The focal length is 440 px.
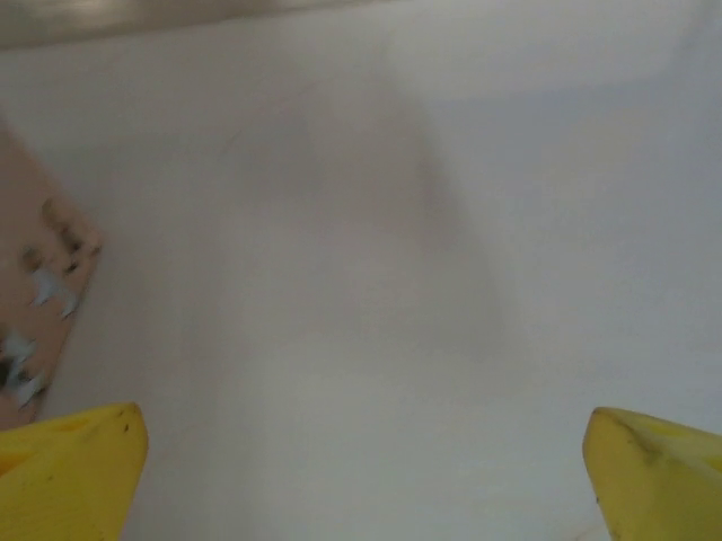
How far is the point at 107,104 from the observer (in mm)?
313

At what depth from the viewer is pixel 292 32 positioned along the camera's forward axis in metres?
0.35

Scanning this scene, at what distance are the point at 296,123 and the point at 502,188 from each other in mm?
131

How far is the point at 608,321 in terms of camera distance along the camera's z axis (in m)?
0.17

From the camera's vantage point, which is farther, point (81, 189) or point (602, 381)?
point (81, 189)

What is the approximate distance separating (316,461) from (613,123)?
22.5cm

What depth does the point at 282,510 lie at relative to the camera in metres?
0.14

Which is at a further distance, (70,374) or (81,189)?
(81,189)

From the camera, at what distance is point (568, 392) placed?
0.494ft

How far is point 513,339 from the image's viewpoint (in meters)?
0.17

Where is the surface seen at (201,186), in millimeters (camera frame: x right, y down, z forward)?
(-86, -46, 242)

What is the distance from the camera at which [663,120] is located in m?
0.23

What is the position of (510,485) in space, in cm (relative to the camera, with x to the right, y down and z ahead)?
(4.7, 6.6, 13.5)

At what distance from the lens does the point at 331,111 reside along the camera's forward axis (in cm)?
27.3

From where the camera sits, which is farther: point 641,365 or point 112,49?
point 112,49

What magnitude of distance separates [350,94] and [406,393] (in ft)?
0.66

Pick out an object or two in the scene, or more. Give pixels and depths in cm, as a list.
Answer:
- pink picture tin (34,316): 16.8 cm

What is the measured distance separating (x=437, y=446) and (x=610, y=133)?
0.19 metres
